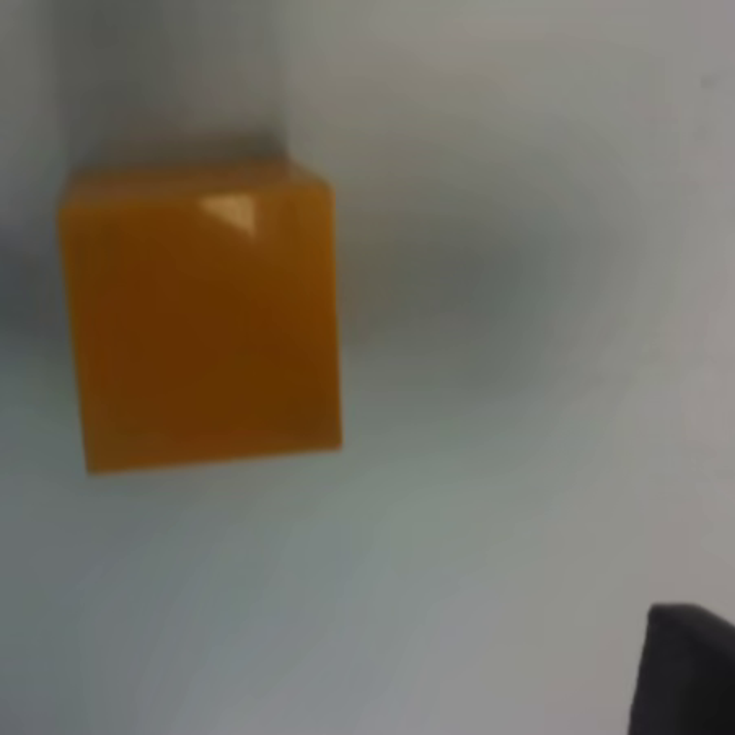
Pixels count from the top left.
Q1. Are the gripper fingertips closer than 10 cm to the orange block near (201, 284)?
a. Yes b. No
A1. a. Yes

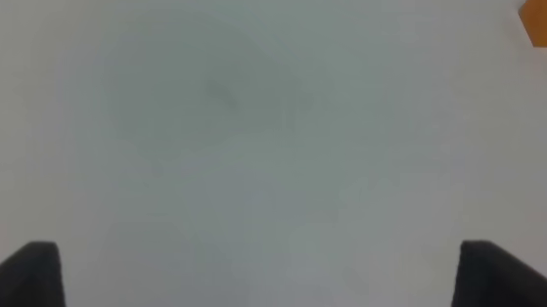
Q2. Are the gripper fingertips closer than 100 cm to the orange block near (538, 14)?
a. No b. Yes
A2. b. Yes

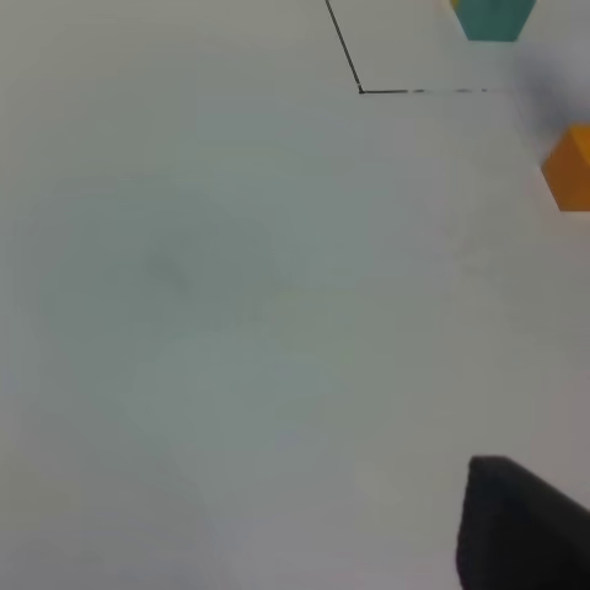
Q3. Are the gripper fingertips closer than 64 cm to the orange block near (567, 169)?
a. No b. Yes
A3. b. Yes

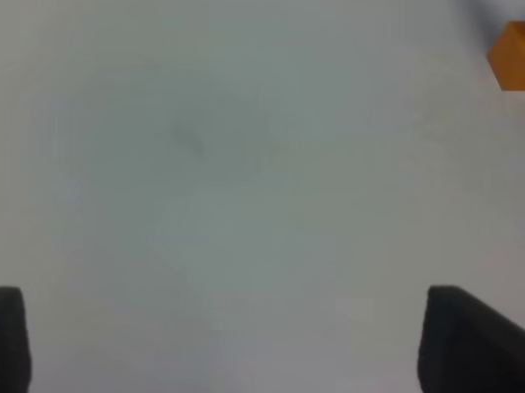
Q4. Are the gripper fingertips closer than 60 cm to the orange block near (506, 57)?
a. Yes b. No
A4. a. Yes

